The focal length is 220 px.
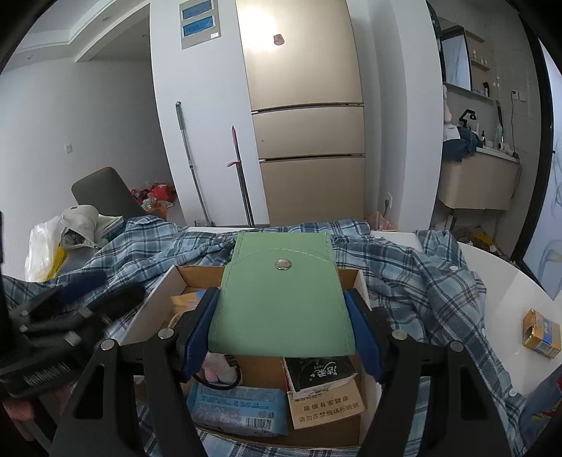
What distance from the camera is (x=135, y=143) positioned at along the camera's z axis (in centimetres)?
233.5

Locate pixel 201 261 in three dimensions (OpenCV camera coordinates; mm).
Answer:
(-130, 43, 338)

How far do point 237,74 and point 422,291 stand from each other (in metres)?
1.596

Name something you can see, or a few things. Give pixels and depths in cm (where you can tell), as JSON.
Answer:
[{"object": "box", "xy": [155, 309], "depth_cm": 21.9}, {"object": "white tabletop", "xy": [505, 274]}, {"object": "fridge", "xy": [306, 116], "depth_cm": 87.3}, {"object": "brown pack", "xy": [326, 407], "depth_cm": 12.2}, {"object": "black pack", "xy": [319, 373], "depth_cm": 13.1}, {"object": "green pouch", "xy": [281, 299], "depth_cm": 11.3}]

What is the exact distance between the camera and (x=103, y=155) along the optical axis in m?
1.857

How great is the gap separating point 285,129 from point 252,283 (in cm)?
95.3

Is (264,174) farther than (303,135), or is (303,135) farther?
(264,174)

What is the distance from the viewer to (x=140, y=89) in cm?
215.2

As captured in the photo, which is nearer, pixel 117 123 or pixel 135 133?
pixel 117 123

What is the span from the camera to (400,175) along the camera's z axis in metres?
1.080

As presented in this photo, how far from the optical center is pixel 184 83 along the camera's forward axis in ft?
4.024

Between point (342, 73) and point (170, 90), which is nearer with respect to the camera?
point (342, 73)

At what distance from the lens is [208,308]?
9.9 cm

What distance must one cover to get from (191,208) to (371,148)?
5.166 feet

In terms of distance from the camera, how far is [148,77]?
221.8cm

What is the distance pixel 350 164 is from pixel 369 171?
2.028 feet

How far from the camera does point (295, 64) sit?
738mm

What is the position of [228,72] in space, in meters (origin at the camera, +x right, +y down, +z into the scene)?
(-0.364, -1.141, 1.171)
